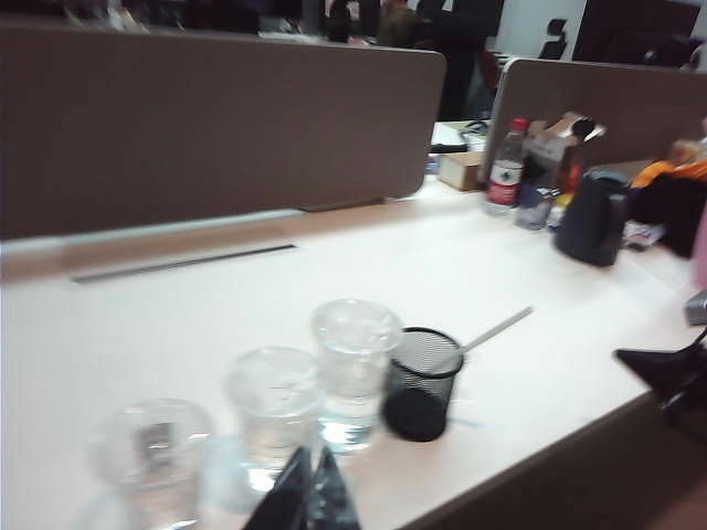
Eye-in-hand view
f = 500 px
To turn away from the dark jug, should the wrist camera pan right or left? Left.
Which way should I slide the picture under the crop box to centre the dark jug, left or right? Left.
